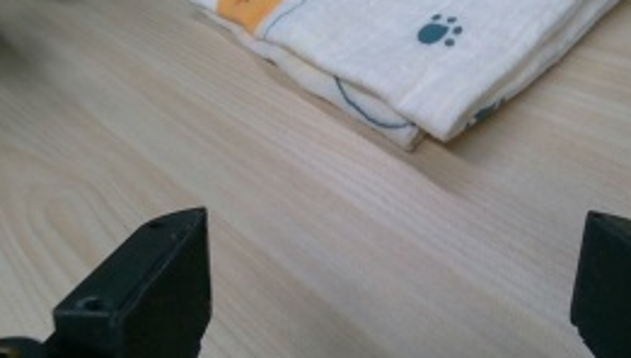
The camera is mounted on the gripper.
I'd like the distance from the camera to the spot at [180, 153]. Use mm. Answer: approx. 193mm
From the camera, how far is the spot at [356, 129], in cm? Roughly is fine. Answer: approx. 18cm
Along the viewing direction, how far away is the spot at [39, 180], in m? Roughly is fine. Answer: approx. 0.21m
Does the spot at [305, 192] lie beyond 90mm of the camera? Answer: yes
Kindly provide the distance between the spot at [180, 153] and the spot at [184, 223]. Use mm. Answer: approx. 109mm
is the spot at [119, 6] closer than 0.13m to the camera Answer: no
